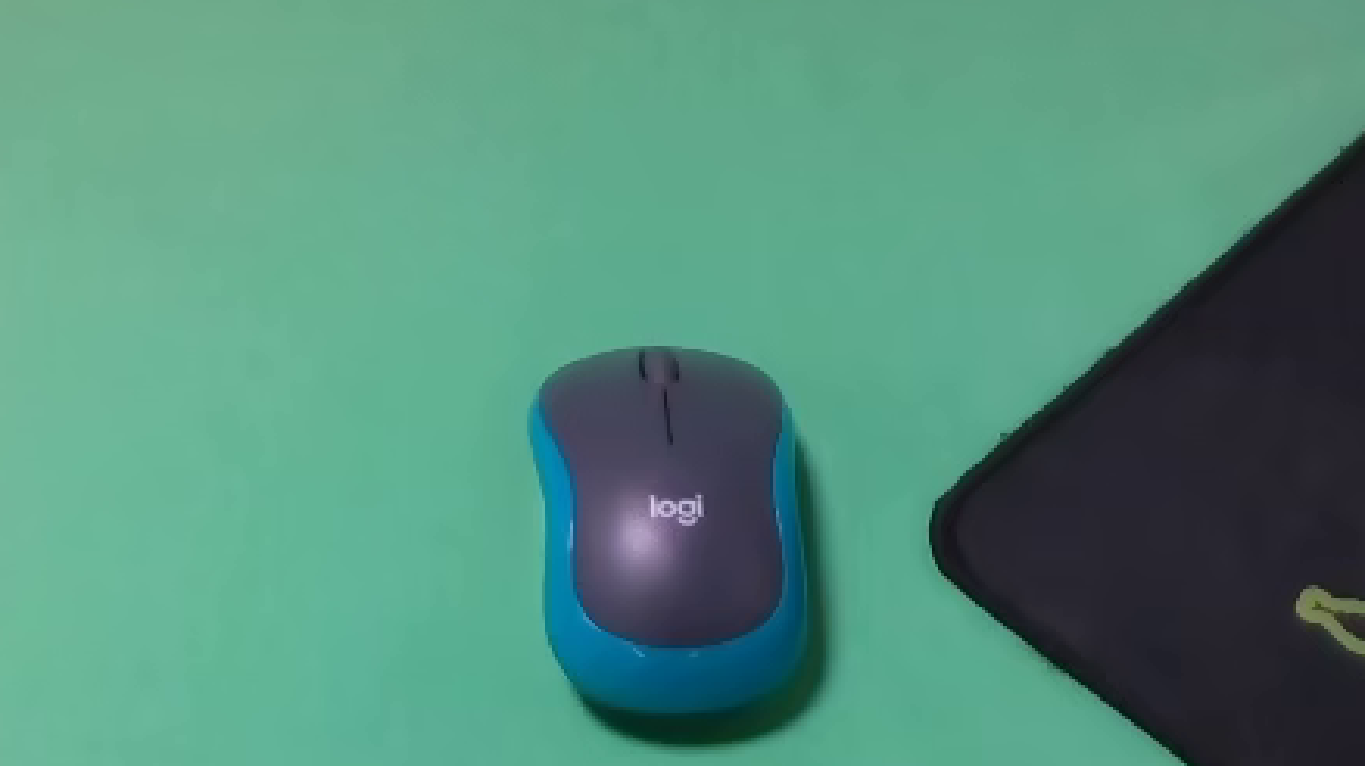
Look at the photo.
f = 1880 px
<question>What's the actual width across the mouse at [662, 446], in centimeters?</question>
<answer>About 5.3 centimeters</answer>
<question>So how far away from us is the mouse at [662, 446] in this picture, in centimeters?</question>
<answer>About 39.3 centimeters</answer>
